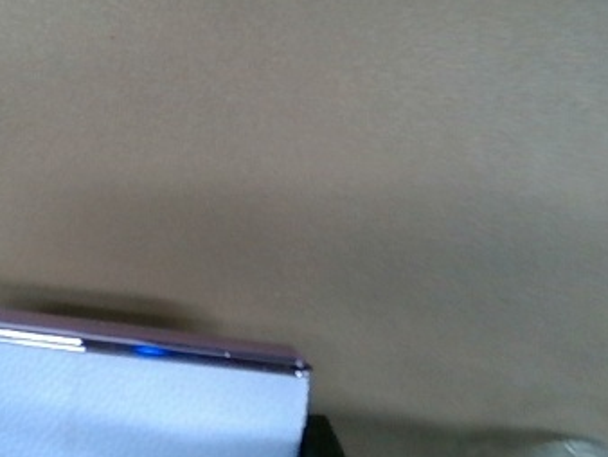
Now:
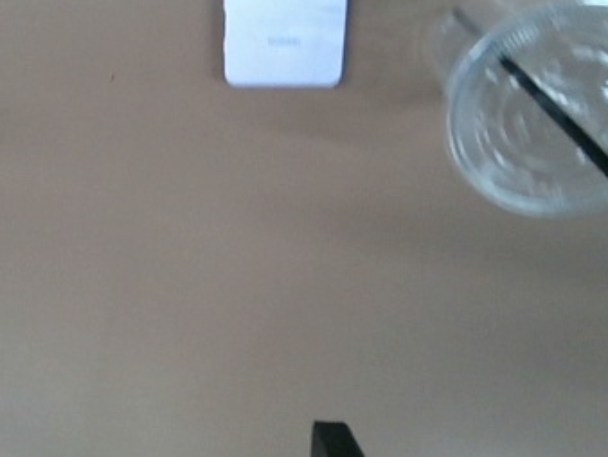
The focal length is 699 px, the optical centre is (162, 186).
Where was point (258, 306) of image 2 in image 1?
out of view
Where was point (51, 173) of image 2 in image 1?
out of view
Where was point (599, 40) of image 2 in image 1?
out of view
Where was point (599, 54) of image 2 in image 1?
out of view
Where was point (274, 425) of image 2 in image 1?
out of view
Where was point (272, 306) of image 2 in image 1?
out of view
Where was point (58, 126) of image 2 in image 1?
out of view
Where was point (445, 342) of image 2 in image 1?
out of view
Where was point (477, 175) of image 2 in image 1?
out of view
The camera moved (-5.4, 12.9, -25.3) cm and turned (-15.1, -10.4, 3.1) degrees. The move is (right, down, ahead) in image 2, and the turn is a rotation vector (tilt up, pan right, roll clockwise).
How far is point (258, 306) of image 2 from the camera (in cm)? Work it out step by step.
Match in image 1: out of view, so can't triangulate
Depth by eye ≈ 53.2 cm
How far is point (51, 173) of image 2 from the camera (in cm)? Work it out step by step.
Match in image 1: out of view, so can't triangulate
Depth by eye ≈ 51.1 cm
